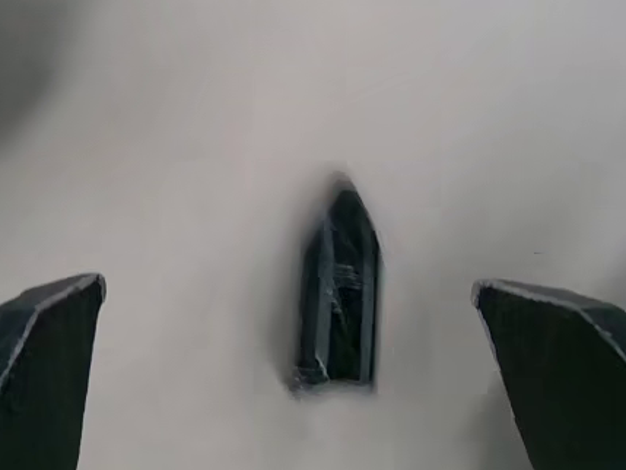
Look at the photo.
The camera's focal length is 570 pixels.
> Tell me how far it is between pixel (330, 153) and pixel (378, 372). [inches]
About 3.1 inches.
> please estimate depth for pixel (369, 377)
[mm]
About 185 millimetres.
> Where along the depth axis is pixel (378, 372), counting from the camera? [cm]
About 19.0 centimetres.
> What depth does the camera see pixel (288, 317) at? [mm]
About 192 millimetres.
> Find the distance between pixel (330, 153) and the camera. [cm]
About 20.8 centimetres.
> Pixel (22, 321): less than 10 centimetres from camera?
Yes.
